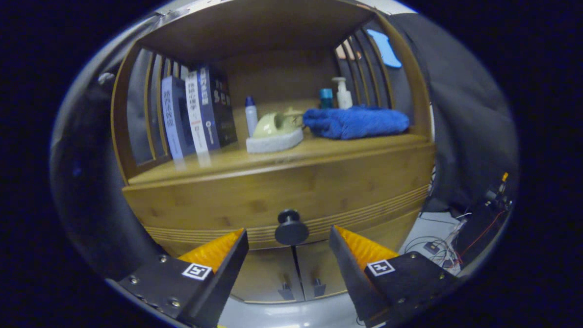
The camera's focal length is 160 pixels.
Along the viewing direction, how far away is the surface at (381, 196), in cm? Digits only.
19.7
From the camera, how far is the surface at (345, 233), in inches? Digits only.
4.9
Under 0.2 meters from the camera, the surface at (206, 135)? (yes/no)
no
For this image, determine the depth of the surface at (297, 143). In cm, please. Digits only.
24.4
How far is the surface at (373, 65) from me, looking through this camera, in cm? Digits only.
29.1
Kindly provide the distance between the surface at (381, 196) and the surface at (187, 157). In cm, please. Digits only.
38.4
